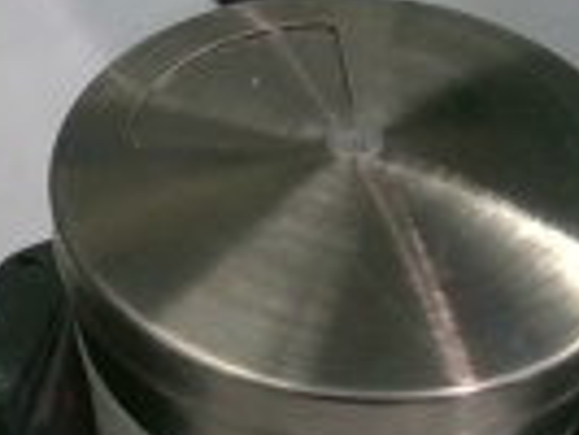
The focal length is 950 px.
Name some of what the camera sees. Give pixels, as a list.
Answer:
- brushed steel lid [350,210]

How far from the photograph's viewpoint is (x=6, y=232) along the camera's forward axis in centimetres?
25.8

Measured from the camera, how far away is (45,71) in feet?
1.021

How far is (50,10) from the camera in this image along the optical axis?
13.23 inches

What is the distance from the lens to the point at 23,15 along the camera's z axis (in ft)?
1.094

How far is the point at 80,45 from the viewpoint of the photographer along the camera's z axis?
32.2cm
